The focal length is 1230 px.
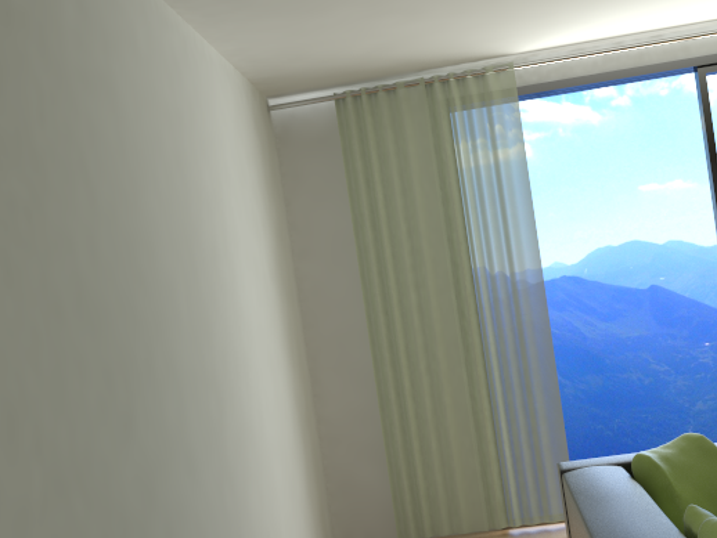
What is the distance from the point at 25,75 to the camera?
3.12 metres

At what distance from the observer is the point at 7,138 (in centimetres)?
293

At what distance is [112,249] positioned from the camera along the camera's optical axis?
143 inches

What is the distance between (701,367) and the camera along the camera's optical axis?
509 inches

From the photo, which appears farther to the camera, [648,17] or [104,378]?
[648,17]

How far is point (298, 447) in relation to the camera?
6335 millimetres

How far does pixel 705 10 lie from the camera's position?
6507 millimetres

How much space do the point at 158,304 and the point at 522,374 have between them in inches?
130

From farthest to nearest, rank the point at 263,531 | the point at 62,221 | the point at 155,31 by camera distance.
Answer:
1. the point at 263,531
2. the point at 155,31
3. the point at 62,221

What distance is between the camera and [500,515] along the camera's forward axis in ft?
22.5

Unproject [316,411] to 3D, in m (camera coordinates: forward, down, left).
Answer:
(7.11, 0.83, 0.25)

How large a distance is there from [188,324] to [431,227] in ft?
9.06

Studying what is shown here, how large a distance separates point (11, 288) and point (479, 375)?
4.37 m

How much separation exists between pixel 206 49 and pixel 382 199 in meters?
1.75

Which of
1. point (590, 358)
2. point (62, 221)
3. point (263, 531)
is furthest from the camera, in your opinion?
point (590, 358)

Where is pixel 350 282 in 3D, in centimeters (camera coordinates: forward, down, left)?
(711, 8, 4)

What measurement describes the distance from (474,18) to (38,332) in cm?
352

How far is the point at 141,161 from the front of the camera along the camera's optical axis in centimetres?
412

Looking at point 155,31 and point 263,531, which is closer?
point 155,31

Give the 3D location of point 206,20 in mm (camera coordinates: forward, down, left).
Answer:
(5200, -1038, 635)

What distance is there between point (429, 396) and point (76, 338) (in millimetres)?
3941

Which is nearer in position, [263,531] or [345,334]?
[263,531]

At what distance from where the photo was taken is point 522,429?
22.5ft
